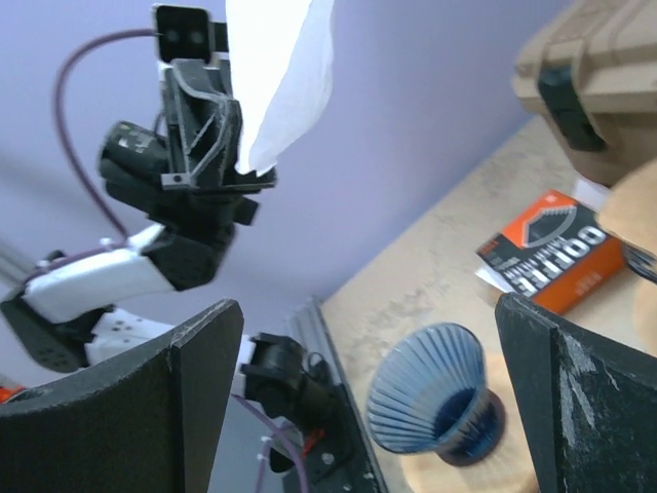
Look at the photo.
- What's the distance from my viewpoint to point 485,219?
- 66.5 centimeters
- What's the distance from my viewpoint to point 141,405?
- 8.5 centimeters
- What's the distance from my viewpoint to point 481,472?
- 27.7 centimeters
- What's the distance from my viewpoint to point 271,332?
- 87.9 centimeters
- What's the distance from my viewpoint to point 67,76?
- 69.7 centimeters
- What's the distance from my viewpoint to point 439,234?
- 72.2 centimeters
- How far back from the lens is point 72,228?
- 80.1 centimeters
